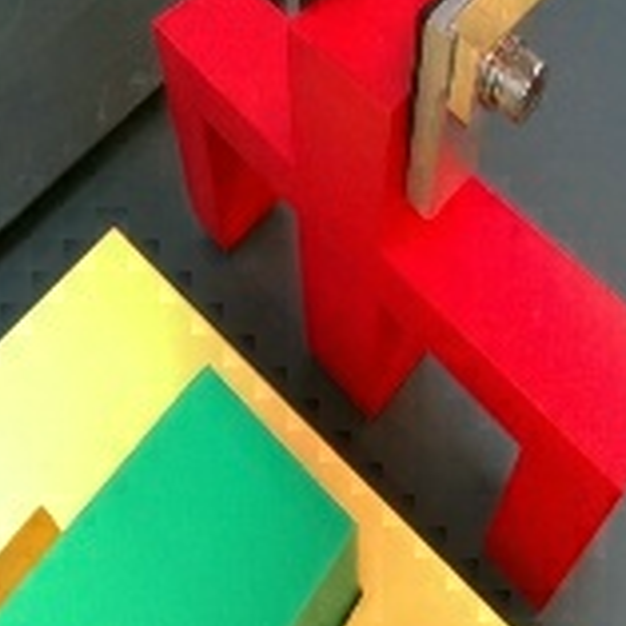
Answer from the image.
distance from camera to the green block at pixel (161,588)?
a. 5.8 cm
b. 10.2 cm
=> b.
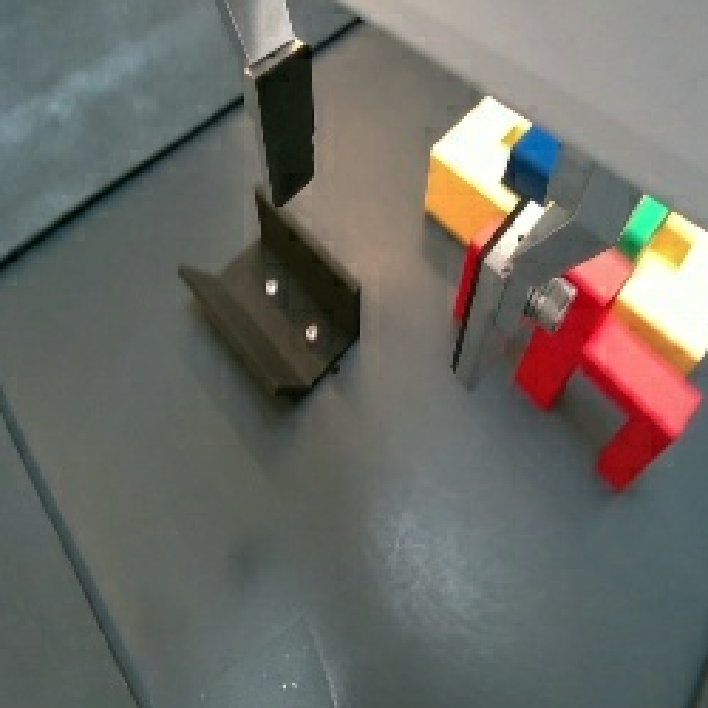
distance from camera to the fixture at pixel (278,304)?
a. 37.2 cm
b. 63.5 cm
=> a.
